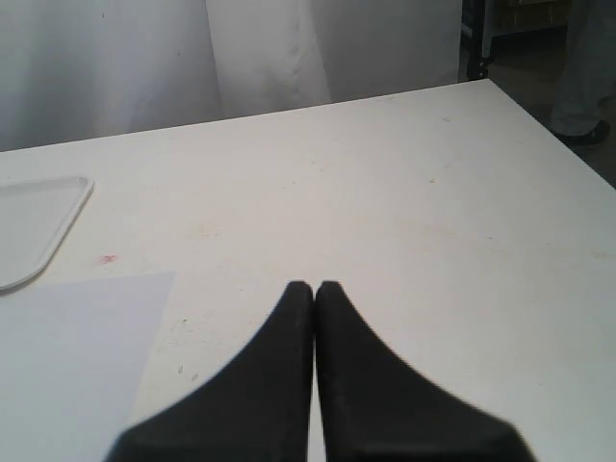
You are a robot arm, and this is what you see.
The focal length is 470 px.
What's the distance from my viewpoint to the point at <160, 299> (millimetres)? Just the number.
383
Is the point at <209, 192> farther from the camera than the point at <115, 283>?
yep
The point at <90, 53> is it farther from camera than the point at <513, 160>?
yep
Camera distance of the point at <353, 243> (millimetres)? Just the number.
413
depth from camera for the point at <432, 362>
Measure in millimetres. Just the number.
306
